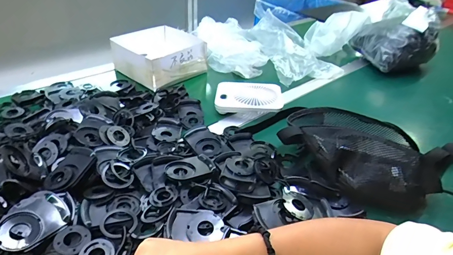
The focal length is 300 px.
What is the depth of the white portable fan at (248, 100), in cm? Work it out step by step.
Edges: (214, 98), (282, 95)
Physical span ≈ 17.1 cm
Span in the image = √((282 - 214)² + (98 - 95)²) = 68 px
Depth = focal length × physical span / span in the image = 300 × 17.1 / 68 = 75.4 cm
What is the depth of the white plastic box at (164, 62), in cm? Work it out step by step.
Edges: (114, 67), (206, 46)
Physical span ≈ 28.3 cm
Span in the image = √((206 - 114)² + (67 - 46)²) = 94 px
Depth = focal length × physical span / span in the image = 300 × 28.3 / 94 = 90.3 cm
